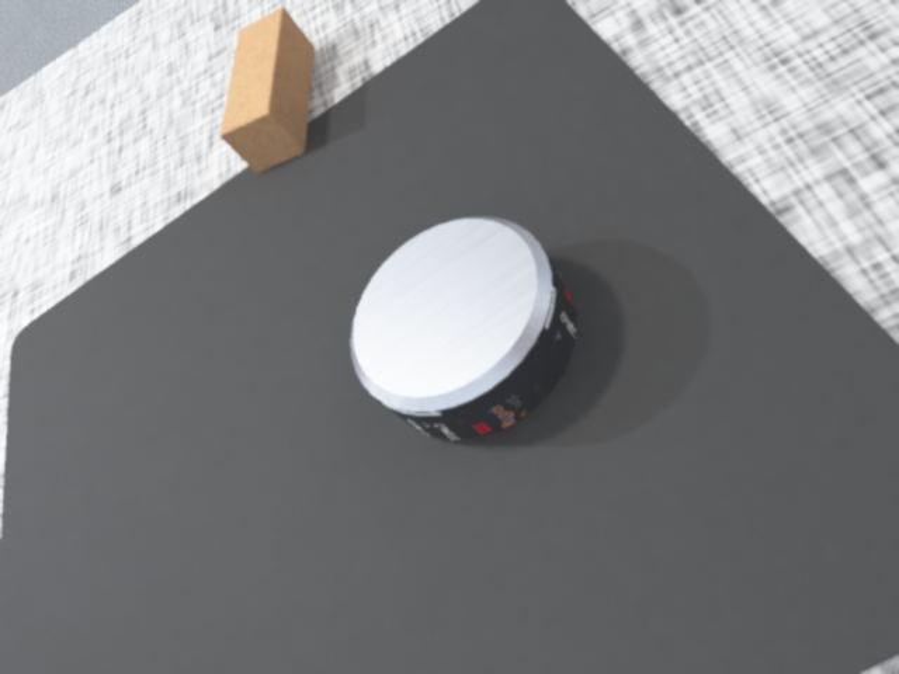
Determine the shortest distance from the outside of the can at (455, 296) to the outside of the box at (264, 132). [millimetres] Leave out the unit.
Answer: 149
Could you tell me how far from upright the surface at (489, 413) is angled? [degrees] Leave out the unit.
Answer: 0
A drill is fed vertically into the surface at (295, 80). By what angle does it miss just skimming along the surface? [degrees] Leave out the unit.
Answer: 0
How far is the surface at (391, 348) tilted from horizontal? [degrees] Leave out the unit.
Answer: 0
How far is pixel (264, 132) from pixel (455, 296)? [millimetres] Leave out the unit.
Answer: 201
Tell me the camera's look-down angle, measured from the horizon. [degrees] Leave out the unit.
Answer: 49
